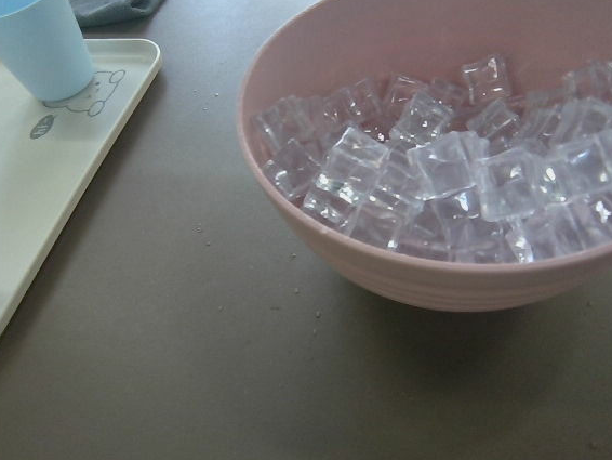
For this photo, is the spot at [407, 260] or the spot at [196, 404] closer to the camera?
the spot at [407, 260]
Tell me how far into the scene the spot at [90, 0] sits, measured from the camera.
49.7 centimetres
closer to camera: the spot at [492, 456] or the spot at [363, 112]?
the spot at [492, 456]
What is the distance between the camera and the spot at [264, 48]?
24.3 centimetres
